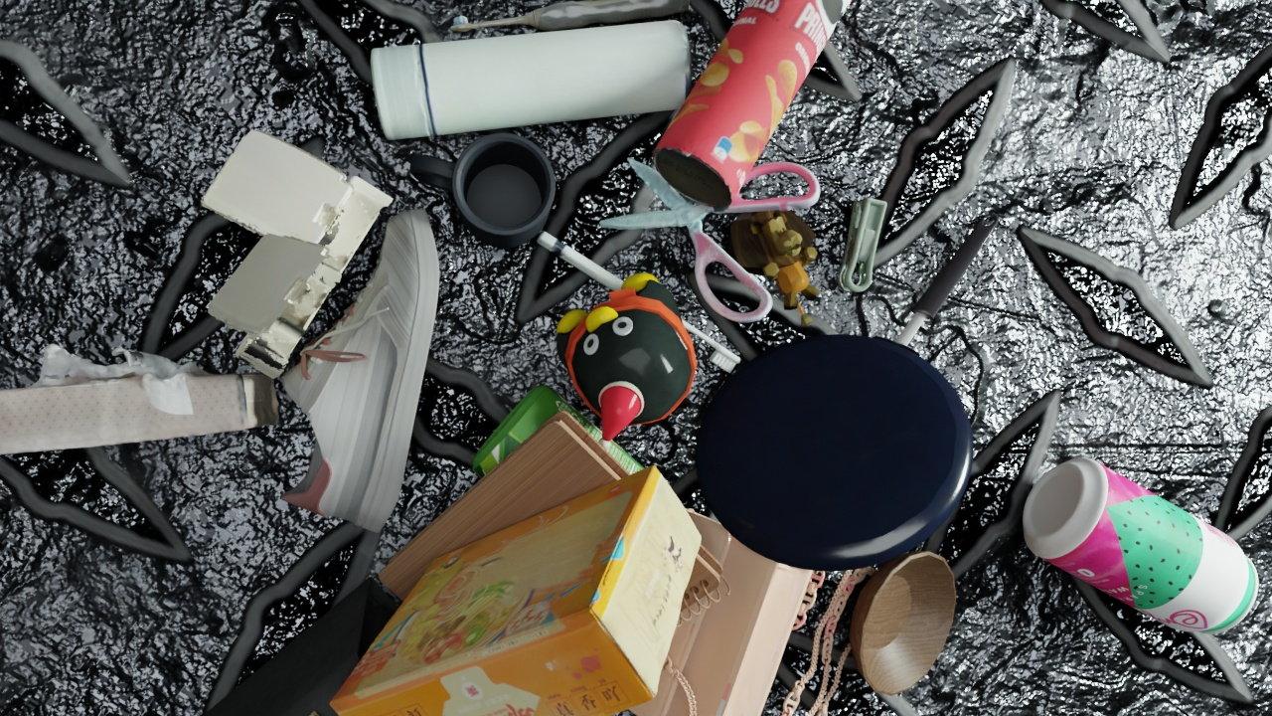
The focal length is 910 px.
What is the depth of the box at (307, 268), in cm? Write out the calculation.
Edge pixels: (355, 175), (238, 357)
Physical size across the line of sight ≈ 13.7 cm
Size in the image = √((355 − 238)² + (357 − 175)²) = 216 px
Distance = focal length × physical size / size in the image = 910 × 13.7 / 216 = 57.7 cm
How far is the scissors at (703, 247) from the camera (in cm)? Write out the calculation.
Edge pixels: (600, 222), (771, 295)
Physical size across the line of sight ≈ 14.0 cm
Size in the image = √((771 − 600)² + (295 − 222)²) = 186 px
Distance = focal length × physical size / size in the image = 910 × 14.0 / 186 = 68.5 cm
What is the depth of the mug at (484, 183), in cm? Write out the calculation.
Edge pixels: (412, 172), (554, 172)
Physical size across the line of sight ≈ 10.4 cm
Size in the image = 554 − 412 = 142 px
Distance = focal length × physical size / size in the image = 910 × 10.4 / 142 = 66.6 cm
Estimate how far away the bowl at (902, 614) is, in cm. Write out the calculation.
Edge pixels: (930, 551), (877, 693)
Physical size across the line of sight ≈ 12.0 cm
Size in the image = √((930 − 877)² + (693 − 551)²) = 152 px
Distance = focal length × physical size / size in the image = 910 × 12.0 / 152 = 71.8 cm
